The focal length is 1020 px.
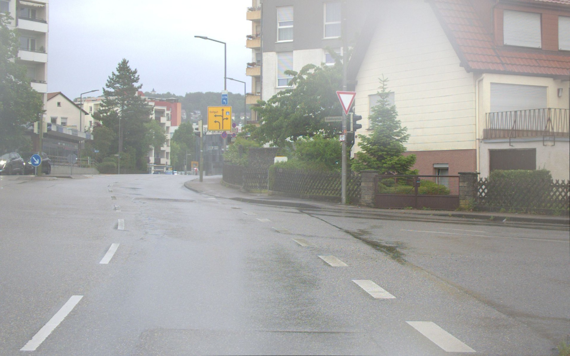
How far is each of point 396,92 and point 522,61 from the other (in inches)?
175

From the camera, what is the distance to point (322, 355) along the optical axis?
8.08 m

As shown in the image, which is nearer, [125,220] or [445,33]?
[125,220]

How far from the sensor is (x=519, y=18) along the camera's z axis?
3396 centimetres

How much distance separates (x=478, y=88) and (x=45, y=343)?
26.3m

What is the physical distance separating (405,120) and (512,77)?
379cm

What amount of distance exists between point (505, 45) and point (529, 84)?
1528 millimetres

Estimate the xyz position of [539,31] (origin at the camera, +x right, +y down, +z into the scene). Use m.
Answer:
(8.65, -4.79, 34.31)

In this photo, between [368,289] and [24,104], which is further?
[24,104]

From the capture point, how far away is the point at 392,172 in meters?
32.2

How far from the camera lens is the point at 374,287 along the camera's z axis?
12.0 metres

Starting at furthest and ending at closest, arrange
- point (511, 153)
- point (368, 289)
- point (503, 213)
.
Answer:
point (511, 153) → point (503, 213) → point (368, 289)

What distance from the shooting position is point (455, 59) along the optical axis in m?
33.9

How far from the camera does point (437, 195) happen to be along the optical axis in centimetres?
2976

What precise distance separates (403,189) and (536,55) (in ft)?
22.9

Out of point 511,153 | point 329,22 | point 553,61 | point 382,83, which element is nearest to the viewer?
point 511,153

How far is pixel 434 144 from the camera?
35.0m

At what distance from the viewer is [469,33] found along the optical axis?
1307 inches

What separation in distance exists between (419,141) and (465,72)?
10.9 ft

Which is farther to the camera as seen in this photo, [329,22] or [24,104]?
[24,104]

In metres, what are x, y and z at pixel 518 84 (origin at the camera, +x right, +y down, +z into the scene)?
(7.65, -2.89, 33.03)

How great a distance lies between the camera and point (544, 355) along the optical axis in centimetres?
817

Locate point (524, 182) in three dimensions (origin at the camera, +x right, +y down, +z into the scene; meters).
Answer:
(6.74, 0.24, 28.40)
